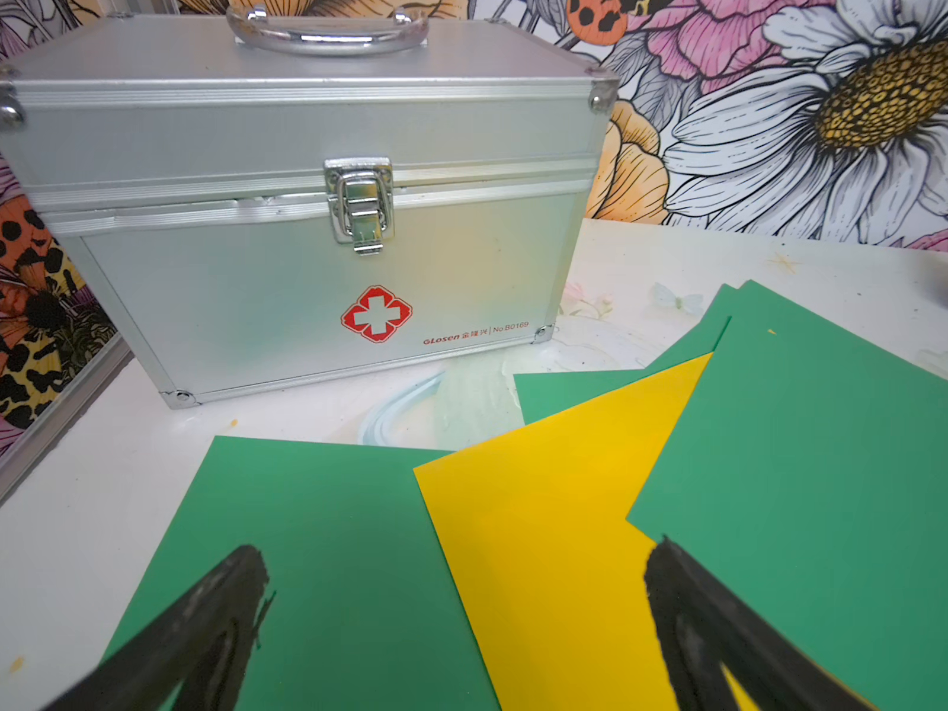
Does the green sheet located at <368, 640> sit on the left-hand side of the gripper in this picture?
Yes
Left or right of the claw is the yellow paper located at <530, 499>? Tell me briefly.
My answer: right.
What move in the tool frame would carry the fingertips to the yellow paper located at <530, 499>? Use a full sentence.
It's 36 millimeters right, 73 millimeters down and 88 millimeters forward in the gripper's frame.
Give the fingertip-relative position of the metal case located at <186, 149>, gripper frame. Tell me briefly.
I'd say 103 millimeters left, 81 millimeters up and 103 millimeters forward.
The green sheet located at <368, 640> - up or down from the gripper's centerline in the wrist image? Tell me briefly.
Down, in its own frame.
